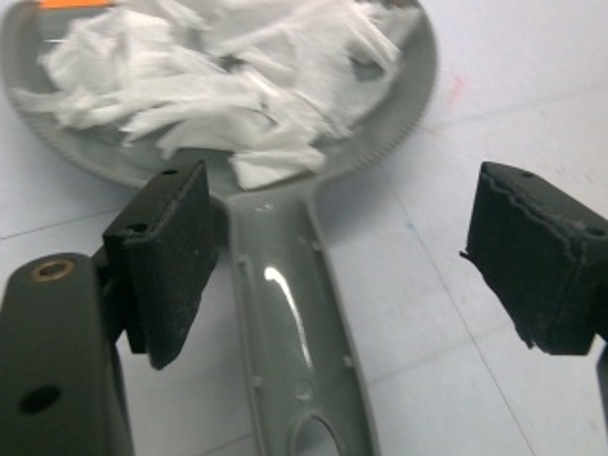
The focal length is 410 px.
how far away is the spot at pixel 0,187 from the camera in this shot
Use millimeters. 160
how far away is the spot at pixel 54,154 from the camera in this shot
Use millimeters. 169
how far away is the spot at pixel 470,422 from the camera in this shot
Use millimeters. 134
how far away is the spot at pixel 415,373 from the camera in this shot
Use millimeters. 140
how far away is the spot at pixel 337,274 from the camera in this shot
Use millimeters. 154
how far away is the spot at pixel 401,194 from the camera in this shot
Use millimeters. 172
